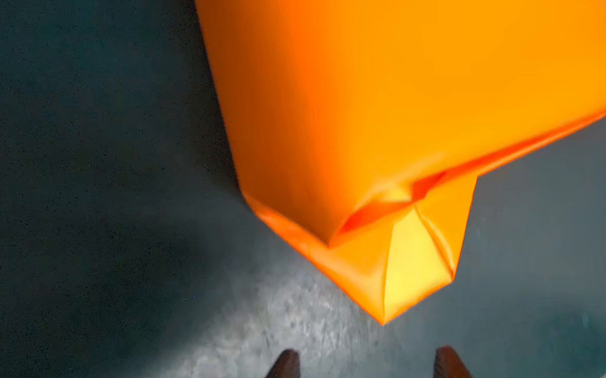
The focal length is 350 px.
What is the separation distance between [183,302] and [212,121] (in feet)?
0.203

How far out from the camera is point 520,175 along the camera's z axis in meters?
0.207

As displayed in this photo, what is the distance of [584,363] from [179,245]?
1.022ft

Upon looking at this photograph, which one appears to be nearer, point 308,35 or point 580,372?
point 308,35

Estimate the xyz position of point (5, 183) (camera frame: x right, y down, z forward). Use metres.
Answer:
(-0.083, -0.002, 0.116)

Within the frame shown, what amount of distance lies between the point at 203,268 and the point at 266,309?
0.030m

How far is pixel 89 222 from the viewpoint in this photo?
0.124 metres

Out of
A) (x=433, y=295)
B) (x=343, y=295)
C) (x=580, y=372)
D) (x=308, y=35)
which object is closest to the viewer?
(x=308, y=35)

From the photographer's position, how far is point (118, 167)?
0.126m

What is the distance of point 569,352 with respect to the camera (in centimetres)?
23.7

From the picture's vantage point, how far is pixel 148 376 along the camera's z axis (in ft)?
0.432

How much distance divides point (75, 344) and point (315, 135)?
4.12 inches

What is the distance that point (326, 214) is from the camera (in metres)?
0.075

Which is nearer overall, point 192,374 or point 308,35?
point 308,35

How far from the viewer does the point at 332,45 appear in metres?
0.066

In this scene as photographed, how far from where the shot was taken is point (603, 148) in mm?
251

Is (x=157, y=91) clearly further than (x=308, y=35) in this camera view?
Yes

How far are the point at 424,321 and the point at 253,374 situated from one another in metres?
0.090

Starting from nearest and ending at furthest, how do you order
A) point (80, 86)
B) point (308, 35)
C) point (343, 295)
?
1. point (308, 35)
2. point (80, 86)
3. point (343, 295)

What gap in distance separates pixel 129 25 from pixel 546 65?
0.129 m

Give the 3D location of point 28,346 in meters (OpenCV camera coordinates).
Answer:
(-0.078, 0.043, 0.120)

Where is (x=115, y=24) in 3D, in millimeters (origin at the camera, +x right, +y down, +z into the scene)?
(-59, -50, 124)

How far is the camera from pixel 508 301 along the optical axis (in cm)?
20.6
